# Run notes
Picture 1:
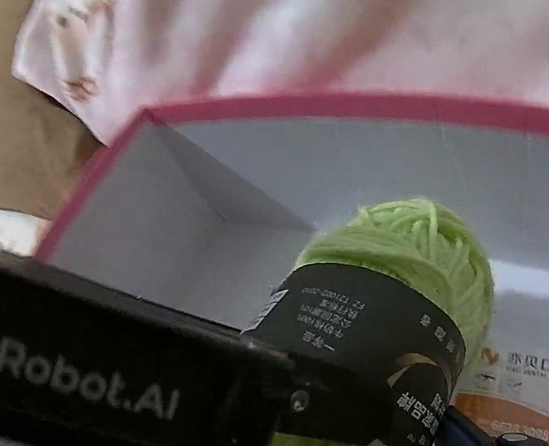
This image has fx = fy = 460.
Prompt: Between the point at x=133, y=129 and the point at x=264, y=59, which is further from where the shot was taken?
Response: the point at x=133, y=129

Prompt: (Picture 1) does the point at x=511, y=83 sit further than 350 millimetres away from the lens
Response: nope

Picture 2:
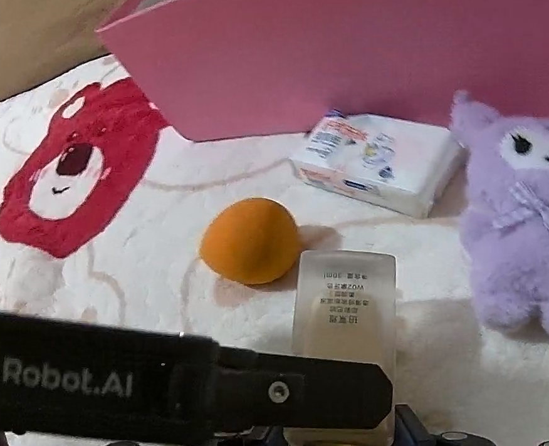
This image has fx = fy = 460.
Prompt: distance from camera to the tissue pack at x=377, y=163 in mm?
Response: 213 millimetres

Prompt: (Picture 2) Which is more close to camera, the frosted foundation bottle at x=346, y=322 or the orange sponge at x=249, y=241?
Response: the frosted foundation bottle

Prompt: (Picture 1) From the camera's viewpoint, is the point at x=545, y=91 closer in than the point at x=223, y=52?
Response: yep

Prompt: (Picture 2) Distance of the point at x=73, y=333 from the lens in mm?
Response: 66 millimetres

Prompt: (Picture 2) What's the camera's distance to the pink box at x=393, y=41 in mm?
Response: 198 millimetres

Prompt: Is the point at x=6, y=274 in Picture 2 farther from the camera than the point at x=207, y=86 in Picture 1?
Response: yep

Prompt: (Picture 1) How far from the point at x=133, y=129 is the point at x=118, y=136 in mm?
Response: 10 millimetres

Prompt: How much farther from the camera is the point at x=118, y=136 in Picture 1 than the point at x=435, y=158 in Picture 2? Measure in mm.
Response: 63 millimetres

